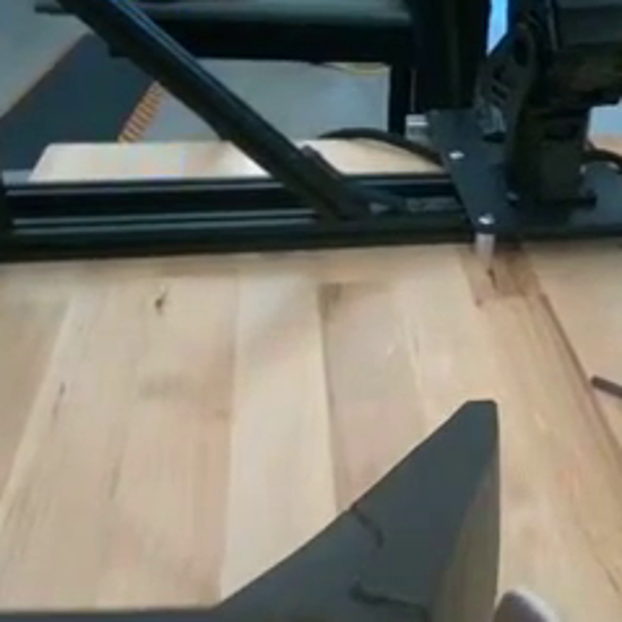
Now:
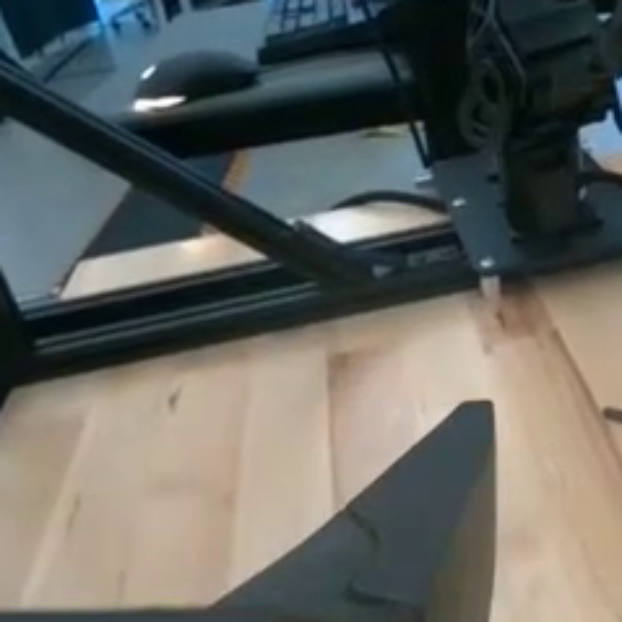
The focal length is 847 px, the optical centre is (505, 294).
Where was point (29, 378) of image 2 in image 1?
[4, 257]
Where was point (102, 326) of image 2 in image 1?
[87, 216]
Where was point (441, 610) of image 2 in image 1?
on the gripper
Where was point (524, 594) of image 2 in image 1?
[518, 537]
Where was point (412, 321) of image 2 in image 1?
[404, 263]
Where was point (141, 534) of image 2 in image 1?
[133, 431]
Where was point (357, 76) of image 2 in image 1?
[352, 7]
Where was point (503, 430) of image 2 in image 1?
[496, 383]
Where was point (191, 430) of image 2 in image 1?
[180, 336]
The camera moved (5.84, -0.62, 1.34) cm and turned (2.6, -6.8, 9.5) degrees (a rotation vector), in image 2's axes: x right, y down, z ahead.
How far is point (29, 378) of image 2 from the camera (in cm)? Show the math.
Match in image 1: (4, 257)
Lens distortion: small
Without the rotation = (4, 257) rotated by (-2.6, 6.8, -9.5) degrees = (134, 367)
Disparity in x = 134 - 29 = 105 px
Pixels from centre = 134 - 505 = -371 px
Depth = (focal length * move right - pixels from centre * move ahead) / disparity = (847 * 5.84 - (-371) * 1.34) / 105 = (4946.48 - (-497.14)) / 105 = 5443.62 / 105 = 51.8 cm
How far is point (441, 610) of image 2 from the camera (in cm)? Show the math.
Match in image 1: it moves with the camera, so can't triangulate
Depth ~ 6.0 cm
